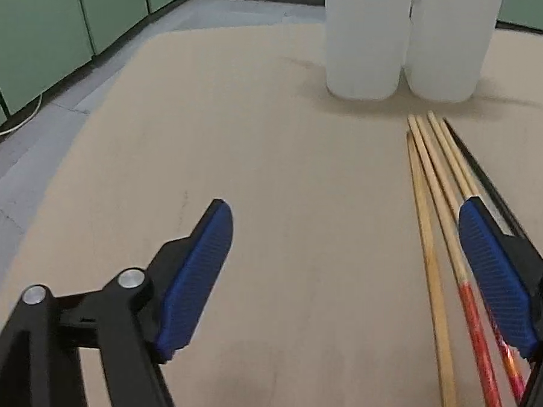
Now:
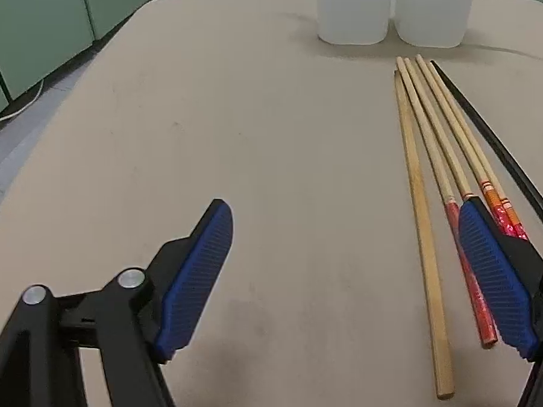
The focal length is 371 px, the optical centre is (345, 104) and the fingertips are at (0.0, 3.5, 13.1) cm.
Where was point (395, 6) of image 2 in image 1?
[406, 52]
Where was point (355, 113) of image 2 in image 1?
[368, 183]
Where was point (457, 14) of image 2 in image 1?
[470, 69]
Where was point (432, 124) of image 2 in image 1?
[445, 195]
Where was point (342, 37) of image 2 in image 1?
[351, 89]
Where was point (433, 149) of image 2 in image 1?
[447, 224]
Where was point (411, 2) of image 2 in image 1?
[423, 53]
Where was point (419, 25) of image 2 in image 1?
[431, 78]
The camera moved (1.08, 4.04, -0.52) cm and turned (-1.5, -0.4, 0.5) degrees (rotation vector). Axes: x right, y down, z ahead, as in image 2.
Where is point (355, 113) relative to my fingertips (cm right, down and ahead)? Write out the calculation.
Same point in image 1: (368, 183)
Lens distortion: small
Without the rotation = (368, 183) rotated by (1.5, 0.4, -0.5) degrees = (371, 173)
Disparity in y = 173 - 113 = 60 px
Pixels from centre = 173 - 104 = 69 px
Depth = (focal length * move down - pixels from centre * move ahead) / disparity = (371 * 4.04 - 69 * (-0.52)) / 60 = (1498.84 - (-35.88)) / 60 = 1534.72 / 60 = 25.6 cm
Right of the camera = (x - centre x) * depth / focal length = (355 - 345) * 25.6 / 371 = 0.7 cm
Down from the camera = (y - centre y) * depth / focal length = (113 - 104) * 25.6 / 371 = 0.6 cm
Offset = (right, down, depth) - fingertips = (0.7, 0.6, 25.6) - (0.0, 3.5, 13.1) = (0.7, -2.9, 12.5) cm
Between the fingers? no
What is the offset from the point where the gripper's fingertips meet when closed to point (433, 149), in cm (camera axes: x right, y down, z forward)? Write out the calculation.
Same point in image 1: (447, 224)
Lens distortion: too large to triangulate
Estimated depth: about 22.2 cm
Right of the camera: about 5.4 cm
Down from the camera: about 2.8 cm
Offset = (right, down, depth) - fingertips = (5.4, 2.8, 22.2) - (0.0, 3.5, 13.1) = (5.4, -0.7, 9.1) cm
Between the fingers? no
